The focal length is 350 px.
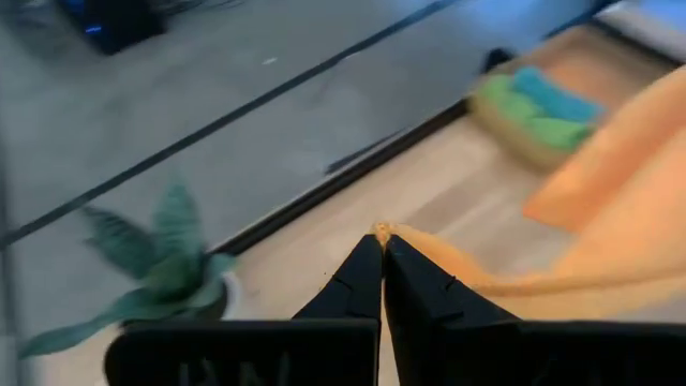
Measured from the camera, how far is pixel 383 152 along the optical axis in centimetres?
57.6

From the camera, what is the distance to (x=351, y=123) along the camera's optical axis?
172.2 centimetres

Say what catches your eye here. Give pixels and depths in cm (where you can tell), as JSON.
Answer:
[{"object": "orange towel", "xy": [377, 229]}, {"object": "green towel", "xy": [524, 107], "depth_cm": 54.3}, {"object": "teal towel", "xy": [557, 95], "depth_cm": 55.9}]

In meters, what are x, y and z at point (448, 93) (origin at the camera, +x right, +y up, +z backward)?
(0.522, 0.523, -1.763)

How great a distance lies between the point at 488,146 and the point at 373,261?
0.551 metres

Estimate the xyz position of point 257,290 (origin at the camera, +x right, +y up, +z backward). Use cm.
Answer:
(-12.3, -13.0, -48.2)

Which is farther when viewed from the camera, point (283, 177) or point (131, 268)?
point (283, 177)

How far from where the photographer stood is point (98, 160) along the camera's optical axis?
1.749m

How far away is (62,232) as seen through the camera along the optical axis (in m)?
1.588

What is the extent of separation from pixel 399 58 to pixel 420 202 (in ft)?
5.332

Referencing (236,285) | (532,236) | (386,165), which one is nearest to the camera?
(236,285)

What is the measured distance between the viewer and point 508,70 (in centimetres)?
58.9

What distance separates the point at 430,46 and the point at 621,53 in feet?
4.897

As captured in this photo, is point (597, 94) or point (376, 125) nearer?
point (597, 94)

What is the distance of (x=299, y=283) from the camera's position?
0.484 metres

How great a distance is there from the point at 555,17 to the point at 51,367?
2555 mm

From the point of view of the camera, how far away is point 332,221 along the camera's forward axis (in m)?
0.531

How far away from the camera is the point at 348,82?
1.882 metres
